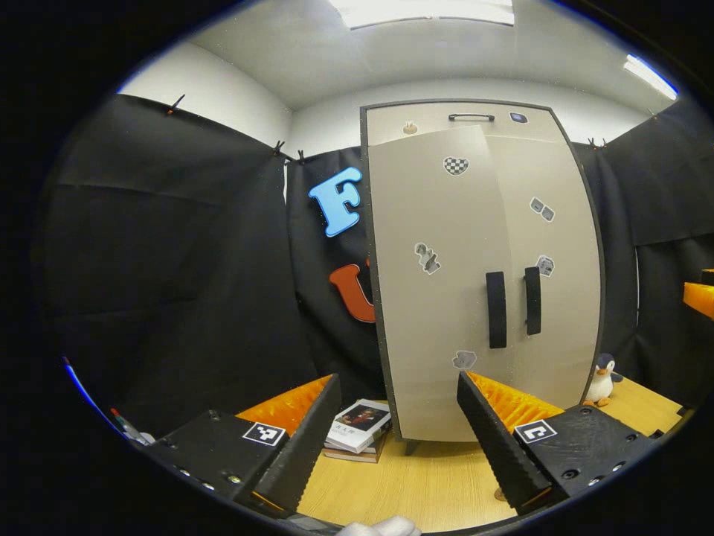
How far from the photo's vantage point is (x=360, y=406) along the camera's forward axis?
0.740 m

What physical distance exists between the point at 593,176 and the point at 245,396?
1.833m

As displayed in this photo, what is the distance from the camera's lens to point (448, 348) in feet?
1.324

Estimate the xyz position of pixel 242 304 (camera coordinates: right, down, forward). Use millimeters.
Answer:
(-446, 154, 845)

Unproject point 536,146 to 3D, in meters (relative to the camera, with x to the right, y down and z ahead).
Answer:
(0.364, -0.308, 0.343)

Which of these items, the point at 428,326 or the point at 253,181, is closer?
the point at 428,326

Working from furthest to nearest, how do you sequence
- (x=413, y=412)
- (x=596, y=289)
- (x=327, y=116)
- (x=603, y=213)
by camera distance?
(x=327, y=116) → (x=603, y=213) → (x=413, y=412) → (x=596, y=289)

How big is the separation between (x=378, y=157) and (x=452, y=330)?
420 millimetres

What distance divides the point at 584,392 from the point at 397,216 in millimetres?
653

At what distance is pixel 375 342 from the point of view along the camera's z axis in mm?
1096

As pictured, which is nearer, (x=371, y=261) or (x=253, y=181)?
(x=371, y=261)

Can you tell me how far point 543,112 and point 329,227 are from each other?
38.80 inches

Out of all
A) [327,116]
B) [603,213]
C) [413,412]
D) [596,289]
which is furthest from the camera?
[327,116]

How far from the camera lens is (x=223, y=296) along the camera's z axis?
77.1 cm

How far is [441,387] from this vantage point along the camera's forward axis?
411 mm

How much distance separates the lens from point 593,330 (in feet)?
0.998

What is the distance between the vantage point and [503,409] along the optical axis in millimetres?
82

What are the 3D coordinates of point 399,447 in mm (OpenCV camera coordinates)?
(87, 603, 518)

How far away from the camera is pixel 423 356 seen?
42.7cm

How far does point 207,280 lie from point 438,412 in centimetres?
81.5

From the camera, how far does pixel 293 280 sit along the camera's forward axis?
1.144 meters

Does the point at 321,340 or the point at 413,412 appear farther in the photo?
the point at 321,340

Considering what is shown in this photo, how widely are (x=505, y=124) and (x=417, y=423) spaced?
0.818 meters
